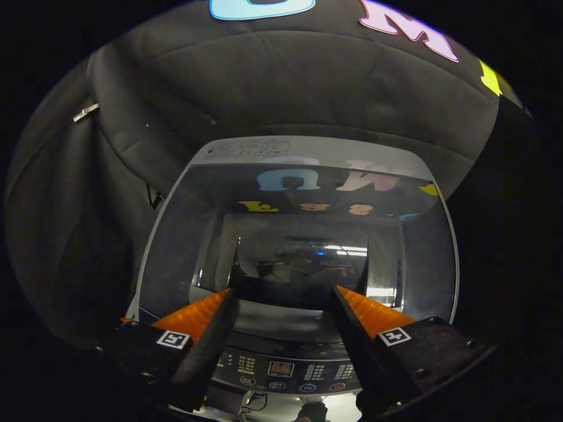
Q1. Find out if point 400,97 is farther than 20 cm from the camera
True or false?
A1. true

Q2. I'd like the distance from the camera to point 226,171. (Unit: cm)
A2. Roughly 23.9 cm from the viewpoint.

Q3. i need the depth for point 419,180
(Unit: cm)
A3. 19.6 cm from the camera.

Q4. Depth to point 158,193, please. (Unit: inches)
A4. Looks like 28.3 in.

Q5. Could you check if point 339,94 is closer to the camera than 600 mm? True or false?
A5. true

